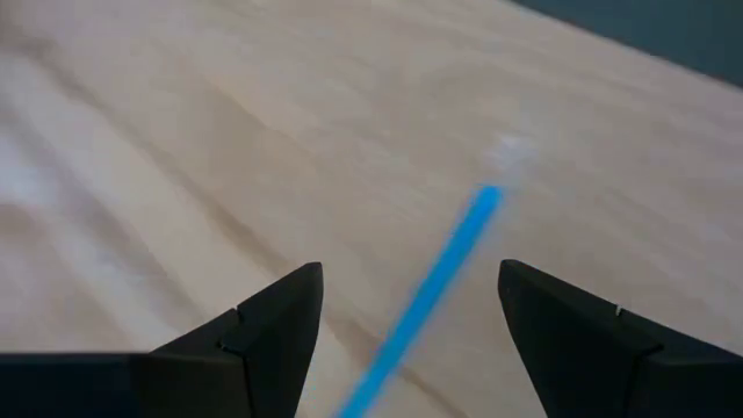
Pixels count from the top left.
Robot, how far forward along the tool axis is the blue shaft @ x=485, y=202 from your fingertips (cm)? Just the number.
3.7
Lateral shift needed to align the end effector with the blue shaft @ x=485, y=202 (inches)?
right by 1.2
